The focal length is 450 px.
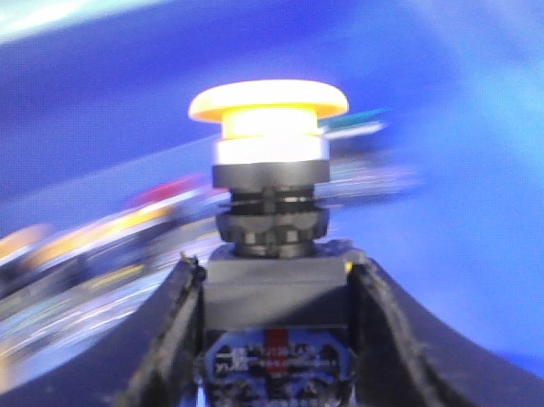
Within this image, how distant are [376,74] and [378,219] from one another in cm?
11.3

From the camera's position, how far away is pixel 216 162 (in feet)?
0.36

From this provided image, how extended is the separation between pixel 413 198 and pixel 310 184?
0.781ft

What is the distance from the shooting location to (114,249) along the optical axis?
13.85 inches

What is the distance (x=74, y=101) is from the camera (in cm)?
31.4

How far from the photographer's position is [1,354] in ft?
1.03

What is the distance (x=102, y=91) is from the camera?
317 millimetres

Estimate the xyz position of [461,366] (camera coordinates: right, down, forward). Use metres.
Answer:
(0.028, 0.024, 0.067)

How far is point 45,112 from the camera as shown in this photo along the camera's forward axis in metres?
0.31

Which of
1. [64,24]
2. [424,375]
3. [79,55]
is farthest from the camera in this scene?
[79,55]

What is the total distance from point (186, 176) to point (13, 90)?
5.87 inches

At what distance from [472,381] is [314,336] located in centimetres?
4.5

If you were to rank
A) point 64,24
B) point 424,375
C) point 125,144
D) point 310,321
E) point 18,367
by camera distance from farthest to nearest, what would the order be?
1. point 125,144
2. point 18,367
3. point 64,24
4. point 310,321
5. point 424,375

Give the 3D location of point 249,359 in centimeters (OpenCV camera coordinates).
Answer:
(-0.5, 3.5, 10.4)

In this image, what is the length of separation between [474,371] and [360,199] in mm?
310

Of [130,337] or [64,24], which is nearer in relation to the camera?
[130,337]

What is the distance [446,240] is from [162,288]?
0.26 m

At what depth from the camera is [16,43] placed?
0.26 meters

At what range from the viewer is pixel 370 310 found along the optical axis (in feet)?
0.31

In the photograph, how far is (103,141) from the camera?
0.36 metres

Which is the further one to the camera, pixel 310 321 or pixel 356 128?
pixel 356 128

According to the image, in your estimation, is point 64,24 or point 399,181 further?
point 399,181

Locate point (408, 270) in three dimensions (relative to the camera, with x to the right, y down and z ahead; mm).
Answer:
(106, 52, 353)
